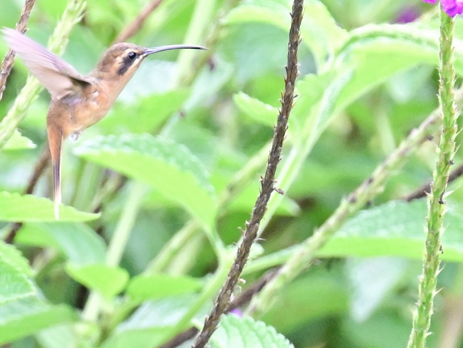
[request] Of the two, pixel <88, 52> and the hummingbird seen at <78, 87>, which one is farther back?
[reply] pixel <88, 52>
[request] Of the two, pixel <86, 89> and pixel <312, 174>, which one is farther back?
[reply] pixel <312, 174>
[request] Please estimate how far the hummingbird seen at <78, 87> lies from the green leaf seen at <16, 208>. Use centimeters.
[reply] 6.1 cm
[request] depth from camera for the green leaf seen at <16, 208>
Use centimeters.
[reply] 38.9 cm
